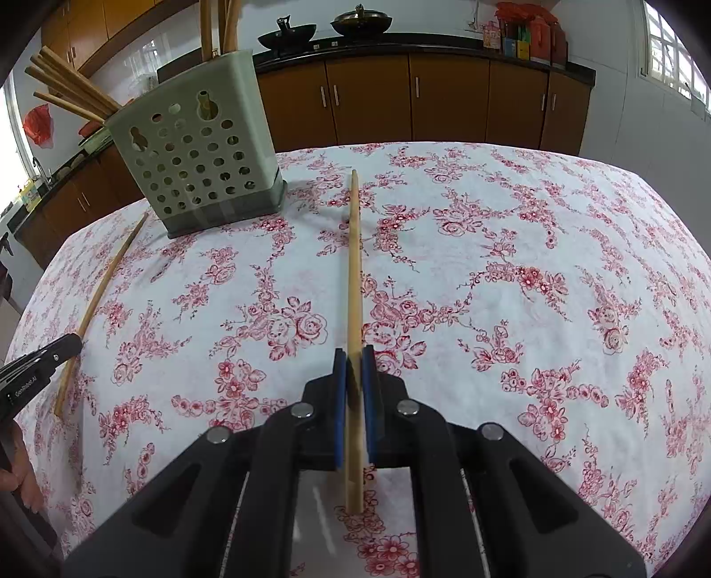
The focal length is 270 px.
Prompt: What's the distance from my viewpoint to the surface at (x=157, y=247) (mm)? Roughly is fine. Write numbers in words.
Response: two hundred twenty-one millimetres

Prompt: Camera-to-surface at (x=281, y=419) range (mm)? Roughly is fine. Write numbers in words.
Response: sixty-eight millimetres

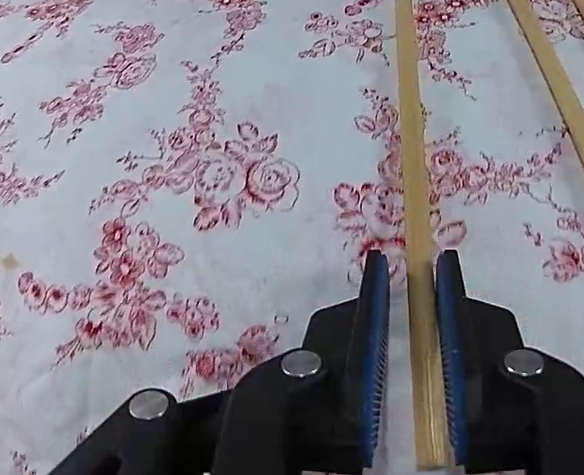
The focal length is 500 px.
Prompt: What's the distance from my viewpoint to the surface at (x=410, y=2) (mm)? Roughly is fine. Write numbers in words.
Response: one hundred eighty-four millimetres

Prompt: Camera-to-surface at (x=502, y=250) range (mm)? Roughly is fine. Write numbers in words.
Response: one hundred twenty-nine millimetres

